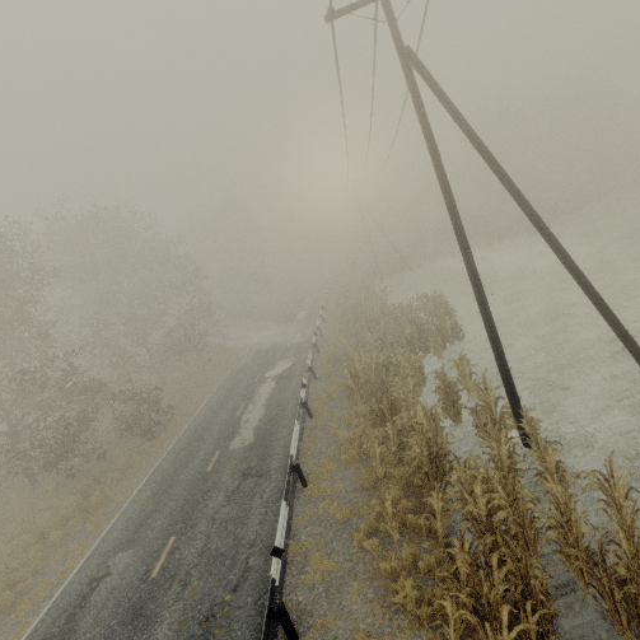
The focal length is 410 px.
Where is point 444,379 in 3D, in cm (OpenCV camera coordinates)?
(440, 208, 1459)

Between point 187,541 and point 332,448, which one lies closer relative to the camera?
point 187,541

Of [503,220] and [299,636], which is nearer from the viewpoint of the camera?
[299,636]

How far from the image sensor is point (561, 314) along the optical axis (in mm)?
19756

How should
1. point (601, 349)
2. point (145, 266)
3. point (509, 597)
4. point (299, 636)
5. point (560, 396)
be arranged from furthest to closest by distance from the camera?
point (145, 266)
point (601, 349)
point (560, 396)
point (299, 636)
point (509, 597)

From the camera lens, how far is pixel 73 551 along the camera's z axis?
14998 millimetres

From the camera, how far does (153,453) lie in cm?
2165

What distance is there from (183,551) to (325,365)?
1414 centimetres

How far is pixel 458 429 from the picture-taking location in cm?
1362

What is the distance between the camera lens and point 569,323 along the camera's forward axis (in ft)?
60.4

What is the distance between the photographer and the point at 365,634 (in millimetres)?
7903

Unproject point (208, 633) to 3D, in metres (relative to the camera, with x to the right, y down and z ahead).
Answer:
(-2.36, 6.56, 9.01)

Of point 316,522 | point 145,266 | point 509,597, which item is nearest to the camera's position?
point 509,597

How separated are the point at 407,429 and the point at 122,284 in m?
30.9

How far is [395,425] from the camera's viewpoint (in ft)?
42.9

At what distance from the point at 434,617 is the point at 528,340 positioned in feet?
44.7
